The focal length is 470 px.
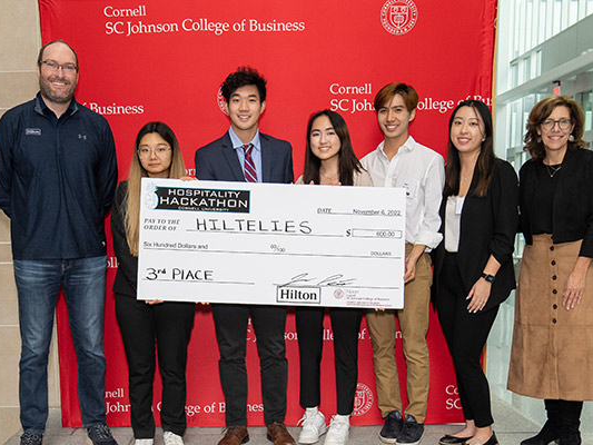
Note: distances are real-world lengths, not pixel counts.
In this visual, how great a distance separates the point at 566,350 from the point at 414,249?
86 centimetres

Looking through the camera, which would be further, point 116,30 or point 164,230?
point 116,30

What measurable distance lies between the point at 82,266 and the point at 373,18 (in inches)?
80.5

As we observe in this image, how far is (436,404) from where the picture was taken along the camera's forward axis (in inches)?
108

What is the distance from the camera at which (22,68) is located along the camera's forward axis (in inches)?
108

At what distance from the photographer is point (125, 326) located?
7.44 ft

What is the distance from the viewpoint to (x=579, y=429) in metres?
2.55

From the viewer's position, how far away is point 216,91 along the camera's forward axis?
268 cm

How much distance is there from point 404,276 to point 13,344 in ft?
7.84

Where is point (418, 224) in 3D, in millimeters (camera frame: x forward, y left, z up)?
(2316, -608, -8)

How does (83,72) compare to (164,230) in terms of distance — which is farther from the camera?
(83,72)

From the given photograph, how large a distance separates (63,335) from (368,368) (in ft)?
5.90

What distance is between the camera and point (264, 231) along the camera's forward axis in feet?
7.40

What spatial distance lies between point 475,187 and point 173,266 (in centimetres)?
148

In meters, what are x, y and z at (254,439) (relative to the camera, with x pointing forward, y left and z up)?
(2.56, 0.23, -1.19)

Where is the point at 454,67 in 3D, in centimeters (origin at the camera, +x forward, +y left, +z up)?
(263, -89, 88)

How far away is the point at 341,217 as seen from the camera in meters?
2.23

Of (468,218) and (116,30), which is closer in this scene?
(468,218)

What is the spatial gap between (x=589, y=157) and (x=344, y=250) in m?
1.23

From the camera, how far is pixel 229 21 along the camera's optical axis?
2634 millimetres

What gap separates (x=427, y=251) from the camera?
235 centimetres
